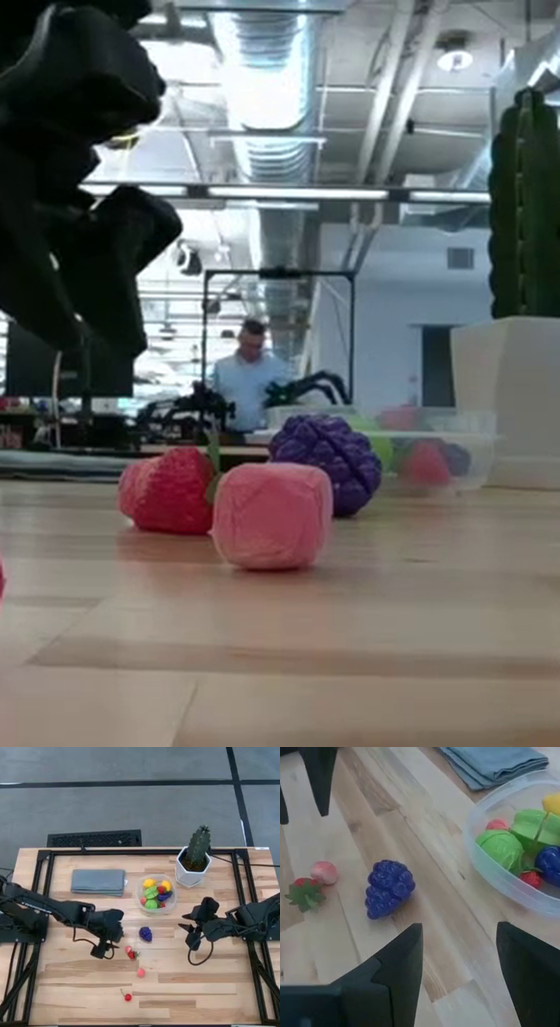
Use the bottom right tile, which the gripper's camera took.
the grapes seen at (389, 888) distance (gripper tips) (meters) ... 0.152
